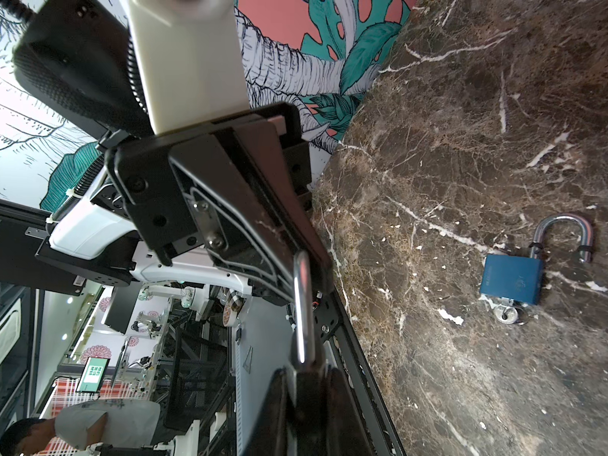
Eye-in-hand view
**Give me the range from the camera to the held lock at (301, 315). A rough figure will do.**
Approximately 3 inches.

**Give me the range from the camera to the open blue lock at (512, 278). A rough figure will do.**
Approximately 9 inches.

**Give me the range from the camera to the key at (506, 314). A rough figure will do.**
Approximately 9 inches.

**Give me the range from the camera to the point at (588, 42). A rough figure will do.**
Approximately 10 inches.

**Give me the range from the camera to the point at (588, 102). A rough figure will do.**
Approximately 10 inches.

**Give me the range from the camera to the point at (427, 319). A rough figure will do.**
Approximately 12 inches.

